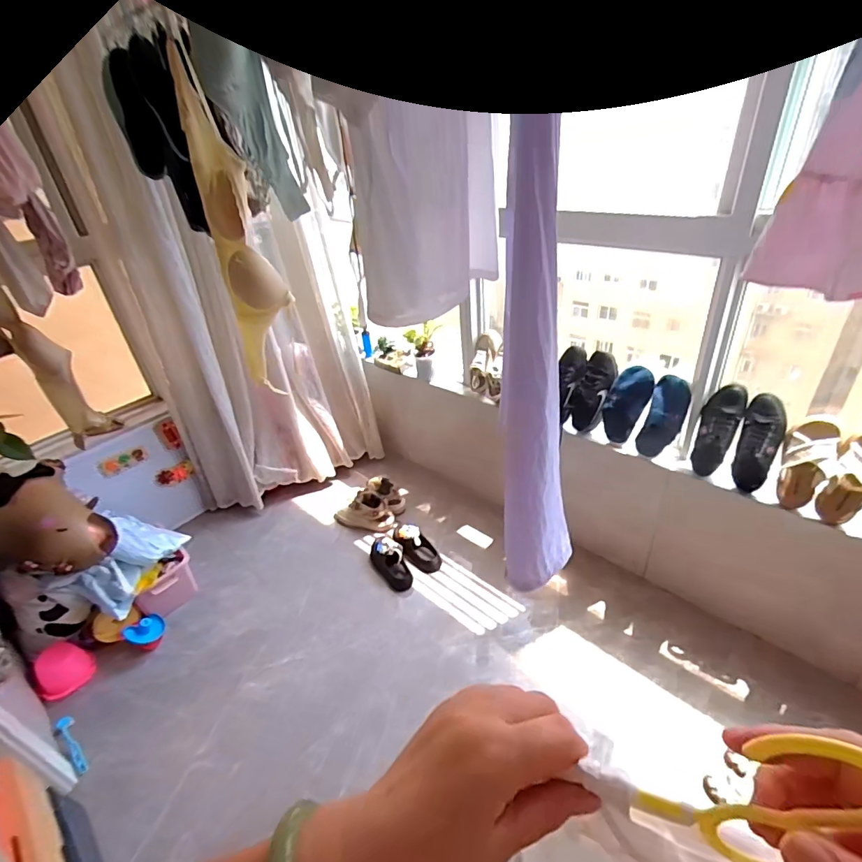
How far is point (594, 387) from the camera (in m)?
1.485
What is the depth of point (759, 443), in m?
1.222
